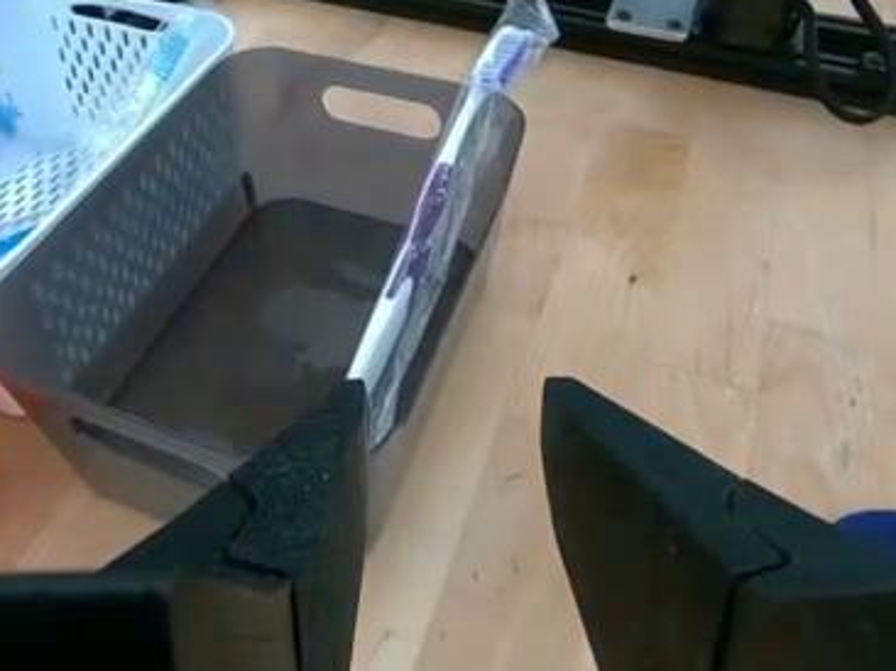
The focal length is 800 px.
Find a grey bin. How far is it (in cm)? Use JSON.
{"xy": [170, 324], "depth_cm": 34.7}
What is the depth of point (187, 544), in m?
0.063
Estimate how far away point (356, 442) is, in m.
0.087
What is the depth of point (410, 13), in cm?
53.0
